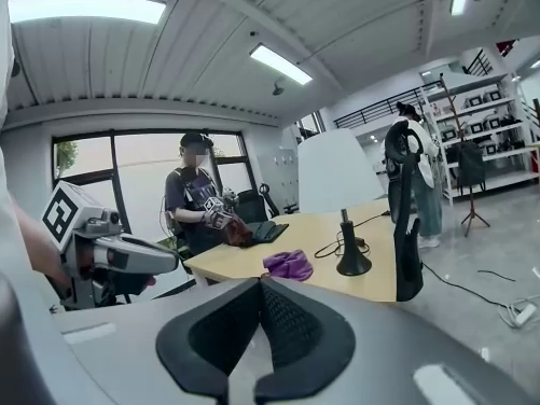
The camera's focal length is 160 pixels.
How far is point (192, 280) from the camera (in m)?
2.38
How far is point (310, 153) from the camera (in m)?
0.35
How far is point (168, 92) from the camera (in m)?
2.06
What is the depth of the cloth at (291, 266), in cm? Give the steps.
Physical size: about 14.1 cm
Edges: (264, 266), (312, 266)
Size in pixels = 312 - 264 = 48 px
Depth = focal length * physical size / size in pixels = 160 * 14.1 / 48 = 47.0 cm
